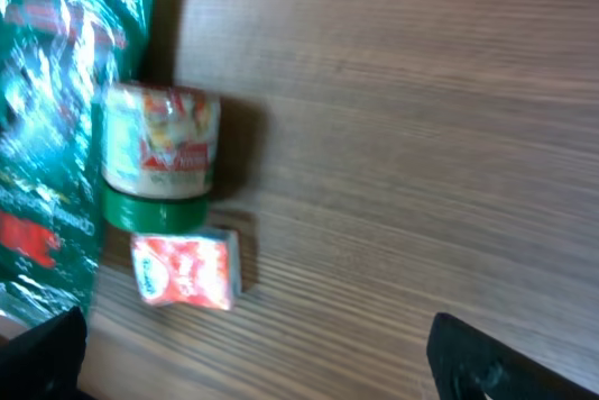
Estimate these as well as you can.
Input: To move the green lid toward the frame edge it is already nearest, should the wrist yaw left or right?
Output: right
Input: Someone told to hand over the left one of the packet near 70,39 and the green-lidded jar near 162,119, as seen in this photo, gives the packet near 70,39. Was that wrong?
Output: no
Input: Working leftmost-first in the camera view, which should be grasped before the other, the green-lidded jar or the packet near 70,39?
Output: the packet
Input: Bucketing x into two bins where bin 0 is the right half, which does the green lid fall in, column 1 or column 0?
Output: column 1
